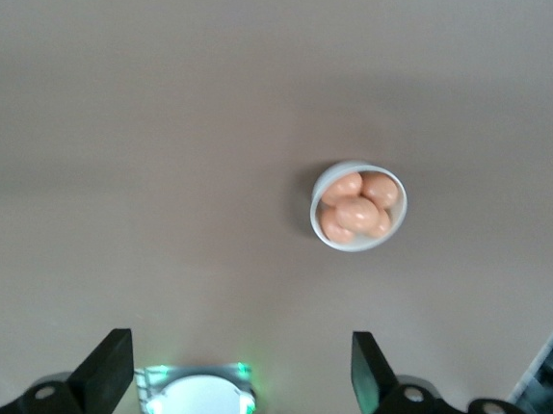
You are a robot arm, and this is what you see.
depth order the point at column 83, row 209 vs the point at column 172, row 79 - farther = the point at column 83, row 209
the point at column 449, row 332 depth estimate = 664 mm
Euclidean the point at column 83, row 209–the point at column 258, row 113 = 251 mm
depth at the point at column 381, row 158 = 477 mm
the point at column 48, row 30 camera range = 362 mm
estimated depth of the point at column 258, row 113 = 429 mm
